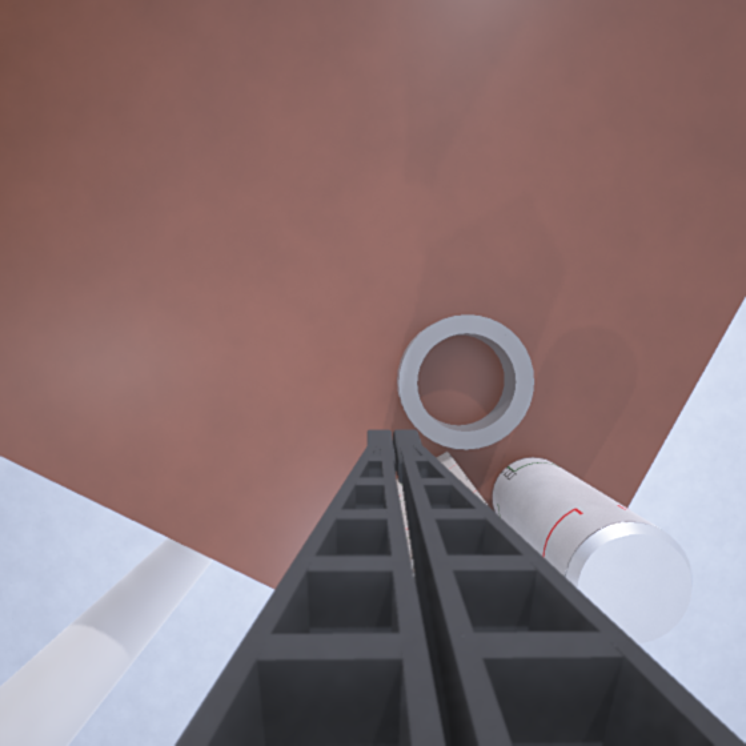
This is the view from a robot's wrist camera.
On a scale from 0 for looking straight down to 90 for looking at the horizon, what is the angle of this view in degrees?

3

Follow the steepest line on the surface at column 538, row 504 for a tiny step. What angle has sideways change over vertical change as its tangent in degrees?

0

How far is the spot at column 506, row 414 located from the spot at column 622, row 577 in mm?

120

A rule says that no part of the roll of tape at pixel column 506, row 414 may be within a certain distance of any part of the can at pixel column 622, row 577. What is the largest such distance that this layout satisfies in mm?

30

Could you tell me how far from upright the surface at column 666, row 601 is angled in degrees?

90

